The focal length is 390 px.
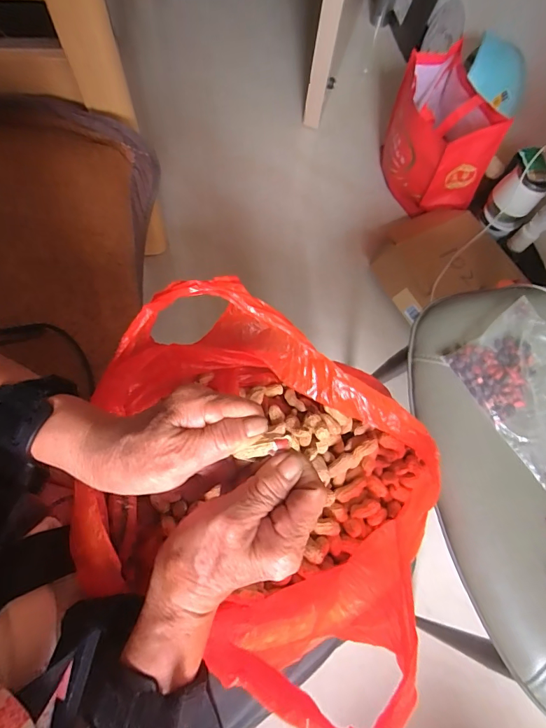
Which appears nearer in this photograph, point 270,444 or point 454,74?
point 270,444

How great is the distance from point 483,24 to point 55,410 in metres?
1.420

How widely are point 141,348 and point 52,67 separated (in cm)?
51.8

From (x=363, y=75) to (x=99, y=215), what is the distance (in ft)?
4.646

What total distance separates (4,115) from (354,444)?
0.716 metres

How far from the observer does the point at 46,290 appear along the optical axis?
21.25 inches

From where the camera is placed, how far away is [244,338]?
1.236 feet

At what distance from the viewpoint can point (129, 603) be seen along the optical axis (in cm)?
25.6

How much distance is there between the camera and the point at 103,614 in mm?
255

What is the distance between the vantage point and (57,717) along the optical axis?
0.234 meters

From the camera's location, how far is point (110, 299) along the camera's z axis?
55.8 centimetres

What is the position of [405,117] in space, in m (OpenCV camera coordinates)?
(0.342, -0.633, 0.978)

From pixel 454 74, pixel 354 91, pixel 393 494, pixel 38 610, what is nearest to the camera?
pixel 38 610

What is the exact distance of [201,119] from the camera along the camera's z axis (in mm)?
1397

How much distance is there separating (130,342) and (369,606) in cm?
28.1

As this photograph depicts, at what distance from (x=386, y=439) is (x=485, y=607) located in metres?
0.209

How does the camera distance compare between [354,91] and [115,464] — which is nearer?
[115,464]

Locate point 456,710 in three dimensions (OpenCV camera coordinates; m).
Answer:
(0.330, 0.622, 0.711)

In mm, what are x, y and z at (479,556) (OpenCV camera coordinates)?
(221, 205, 418)

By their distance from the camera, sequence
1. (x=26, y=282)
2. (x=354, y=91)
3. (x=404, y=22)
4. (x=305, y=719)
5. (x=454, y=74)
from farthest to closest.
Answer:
(x=404, y=22)
(x=354, y=91)
(x=454, y=74)
(x=26, y=282)
(x=305, y=719)

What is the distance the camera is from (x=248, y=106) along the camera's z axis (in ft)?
4.210

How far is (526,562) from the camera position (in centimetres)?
40.0

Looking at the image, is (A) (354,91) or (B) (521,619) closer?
(B) (521,619)
